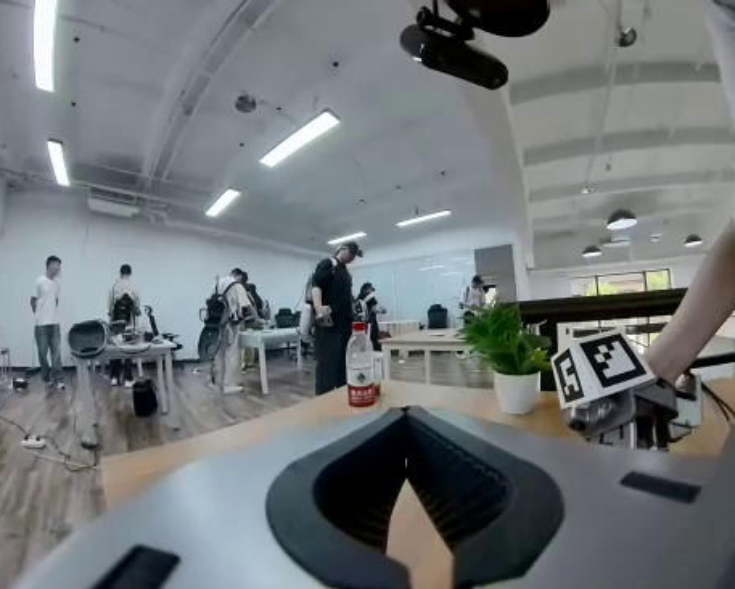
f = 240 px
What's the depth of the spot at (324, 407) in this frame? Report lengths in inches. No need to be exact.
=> 27
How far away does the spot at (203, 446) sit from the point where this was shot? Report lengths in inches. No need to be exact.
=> 17
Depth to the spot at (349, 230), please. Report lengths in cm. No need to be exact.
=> 708
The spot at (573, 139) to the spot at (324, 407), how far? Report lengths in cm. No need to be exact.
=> 523
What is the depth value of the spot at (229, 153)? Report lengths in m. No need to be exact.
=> 3.71
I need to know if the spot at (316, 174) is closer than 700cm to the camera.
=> Yep.
